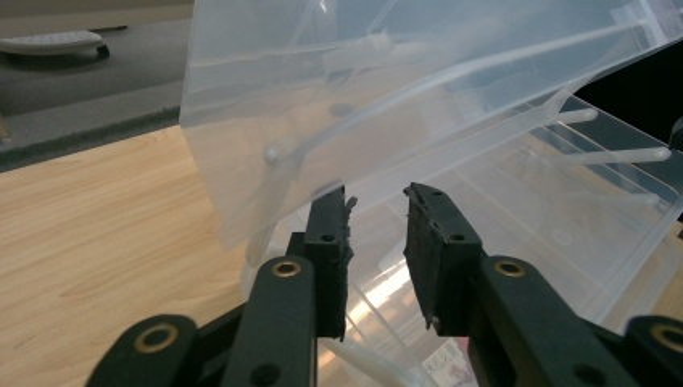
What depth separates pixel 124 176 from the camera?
0.39 m

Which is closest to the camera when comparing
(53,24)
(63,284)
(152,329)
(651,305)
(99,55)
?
(152,329)

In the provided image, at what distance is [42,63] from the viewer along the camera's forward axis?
4.908ft

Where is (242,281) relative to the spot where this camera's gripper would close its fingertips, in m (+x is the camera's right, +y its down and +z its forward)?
(-0.100, 0.072, 0.205)

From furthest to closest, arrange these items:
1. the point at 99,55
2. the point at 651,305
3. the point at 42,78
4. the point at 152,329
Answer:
the point at 99,55, the point at 42,78, the point at 651,305, the point at 152,329

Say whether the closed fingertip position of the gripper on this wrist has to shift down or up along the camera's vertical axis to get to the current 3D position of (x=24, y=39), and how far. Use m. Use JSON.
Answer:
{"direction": "up", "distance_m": 0.644}

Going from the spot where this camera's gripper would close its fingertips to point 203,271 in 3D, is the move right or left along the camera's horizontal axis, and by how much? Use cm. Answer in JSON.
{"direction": "left", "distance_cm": 13.7}

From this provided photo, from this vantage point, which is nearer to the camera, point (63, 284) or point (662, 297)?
point (63, 284)

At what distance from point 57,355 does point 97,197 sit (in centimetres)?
16.2

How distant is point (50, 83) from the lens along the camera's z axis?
141.4cm

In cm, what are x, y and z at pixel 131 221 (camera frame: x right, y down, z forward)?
(-21.1, 2.8, 34.8)

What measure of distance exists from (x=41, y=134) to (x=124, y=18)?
49.7 cm

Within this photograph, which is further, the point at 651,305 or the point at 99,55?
the point at 99,55

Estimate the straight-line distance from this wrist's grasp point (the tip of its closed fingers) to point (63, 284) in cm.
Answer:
31.2

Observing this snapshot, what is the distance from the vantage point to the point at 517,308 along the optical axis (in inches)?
2.40

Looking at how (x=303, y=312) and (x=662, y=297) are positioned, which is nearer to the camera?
(x=303, y=312)

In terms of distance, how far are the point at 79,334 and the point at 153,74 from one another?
158.6 centimetres

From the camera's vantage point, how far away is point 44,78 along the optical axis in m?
1.43

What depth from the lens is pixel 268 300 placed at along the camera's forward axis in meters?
0.06

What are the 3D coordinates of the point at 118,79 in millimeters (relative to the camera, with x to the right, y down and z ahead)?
(-965, -492, 1498)

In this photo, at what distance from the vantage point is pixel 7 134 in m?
1.17

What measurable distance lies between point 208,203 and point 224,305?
0.12 metres

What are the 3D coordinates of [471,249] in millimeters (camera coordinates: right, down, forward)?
(29, 12, 77)

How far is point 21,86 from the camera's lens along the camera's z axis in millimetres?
1369

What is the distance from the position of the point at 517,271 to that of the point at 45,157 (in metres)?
1.56

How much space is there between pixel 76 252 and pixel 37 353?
9.0cm

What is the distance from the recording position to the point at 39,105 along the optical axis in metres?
1.30
